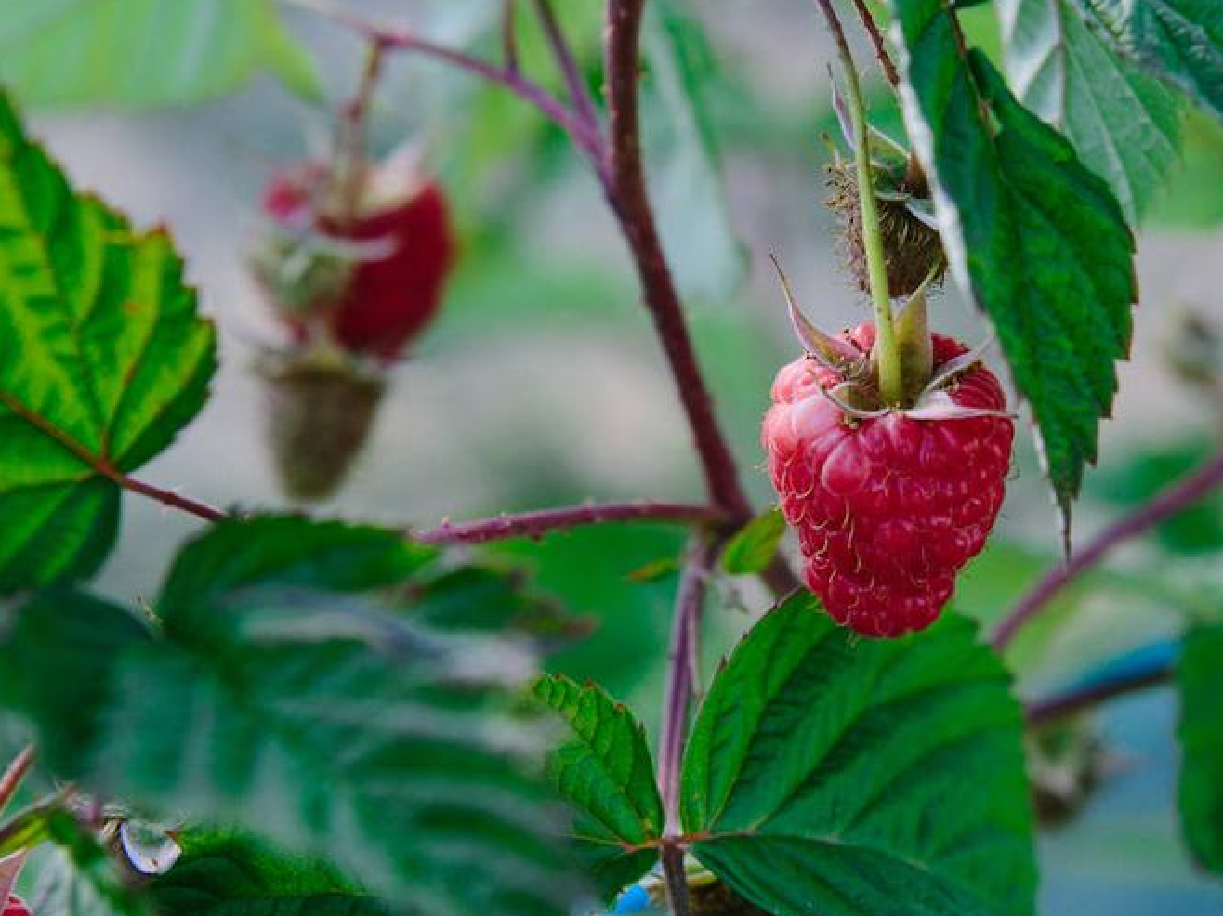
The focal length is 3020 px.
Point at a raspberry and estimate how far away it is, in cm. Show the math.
Location: (887, 485)
Edge pixels: (874, 326), (893, 634)
Span in the image = sqrt((893 - 874)^2 + (634 - 326)^2) = 309 px
Real span ≈ 2.3 cm
Depth = focal length * real span / span in the image = 3020 * 2.3 / 309 = 22.5 cm
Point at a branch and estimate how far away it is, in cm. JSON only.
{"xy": [675, 794], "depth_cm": 24.1}
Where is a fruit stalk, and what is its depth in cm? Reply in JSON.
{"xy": [867, 210], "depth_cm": 21.5}
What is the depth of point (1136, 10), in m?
0.217
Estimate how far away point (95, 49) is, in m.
0.354
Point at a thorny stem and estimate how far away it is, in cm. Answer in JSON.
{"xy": [1177, 491], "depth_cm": 33.2}
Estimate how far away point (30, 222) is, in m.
0.214
